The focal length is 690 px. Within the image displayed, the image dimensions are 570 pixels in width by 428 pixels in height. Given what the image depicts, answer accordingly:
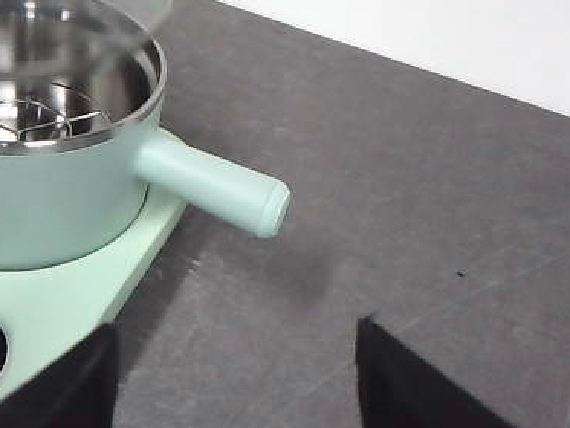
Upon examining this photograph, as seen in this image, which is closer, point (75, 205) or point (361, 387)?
point (361, 387)

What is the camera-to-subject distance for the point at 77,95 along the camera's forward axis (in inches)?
15.85

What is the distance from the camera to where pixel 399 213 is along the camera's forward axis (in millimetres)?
560

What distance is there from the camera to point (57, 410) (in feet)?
0.294

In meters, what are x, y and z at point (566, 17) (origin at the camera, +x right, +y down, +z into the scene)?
(0.272, -0.192, 0.686)

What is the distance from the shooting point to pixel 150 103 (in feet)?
1.142

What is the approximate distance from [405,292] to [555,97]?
1.165 feet

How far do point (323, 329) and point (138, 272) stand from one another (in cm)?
13.2

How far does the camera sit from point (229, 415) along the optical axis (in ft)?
1.288

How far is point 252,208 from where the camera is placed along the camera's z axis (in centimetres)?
34.9

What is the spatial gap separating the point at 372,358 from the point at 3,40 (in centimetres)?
36.2

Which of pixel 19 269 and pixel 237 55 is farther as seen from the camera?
pixel 237 55

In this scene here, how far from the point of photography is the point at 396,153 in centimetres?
61.9

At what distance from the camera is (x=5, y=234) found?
0.338 meters

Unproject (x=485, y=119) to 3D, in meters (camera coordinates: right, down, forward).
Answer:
(0.197, -0.094, 0.696)

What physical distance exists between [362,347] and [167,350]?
1.019 feet

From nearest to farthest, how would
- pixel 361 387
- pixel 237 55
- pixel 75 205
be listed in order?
pixel 361 387
pixel 75 205
pixel 237 55
